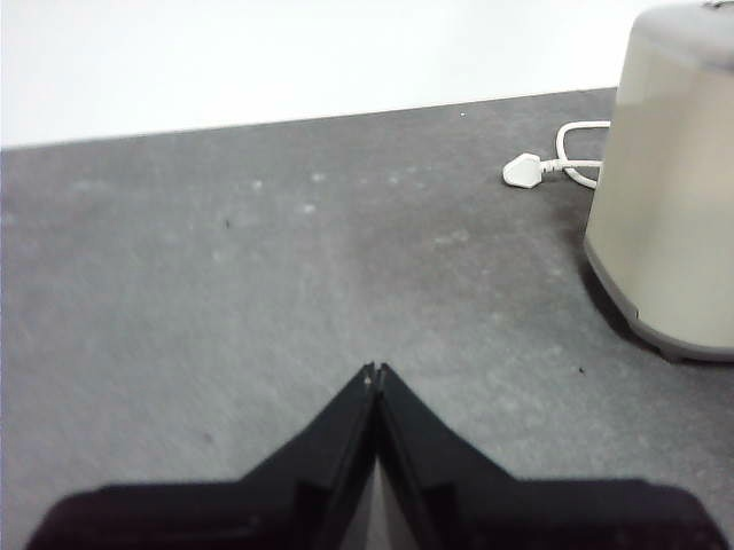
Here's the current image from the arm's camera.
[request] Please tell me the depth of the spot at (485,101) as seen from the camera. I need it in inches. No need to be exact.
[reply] ~29 inches
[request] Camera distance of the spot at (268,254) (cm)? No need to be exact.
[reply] ~43 centimetres
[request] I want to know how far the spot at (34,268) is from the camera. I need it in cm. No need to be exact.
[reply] ~43 centimetres
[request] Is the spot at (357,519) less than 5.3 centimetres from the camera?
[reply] No
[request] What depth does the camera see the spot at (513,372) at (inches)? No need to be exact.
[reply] ~12 inches
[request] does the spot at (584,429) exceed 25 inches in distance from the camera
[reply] No
